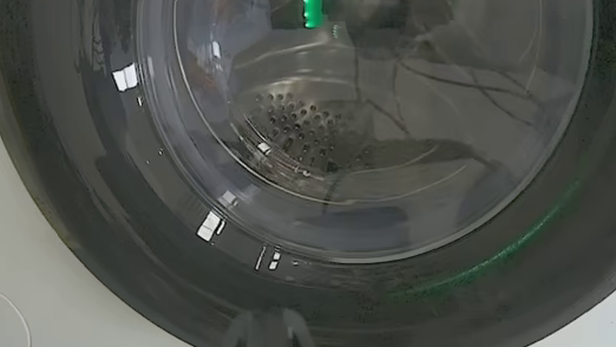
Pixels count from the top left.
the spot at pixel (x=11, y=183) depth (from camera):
16.9 inches.
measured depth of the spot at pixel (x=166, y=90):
16.3 inches.
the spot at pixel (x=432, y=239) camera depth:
16.0 inches.
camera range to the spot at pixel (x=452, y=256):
15.8 inches.
